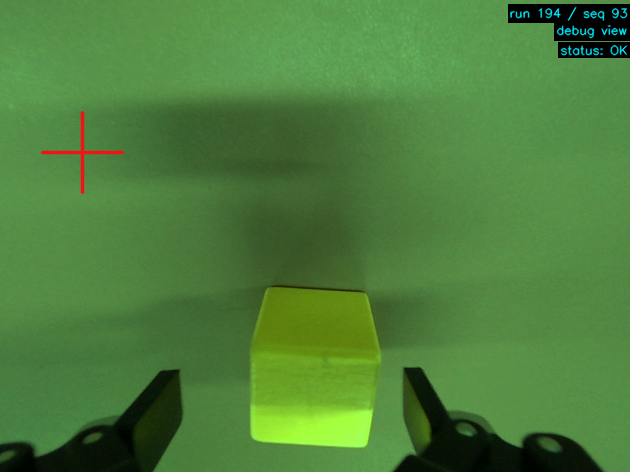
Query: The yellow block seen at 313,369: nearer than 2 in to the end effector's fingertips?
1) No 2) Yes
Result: 2
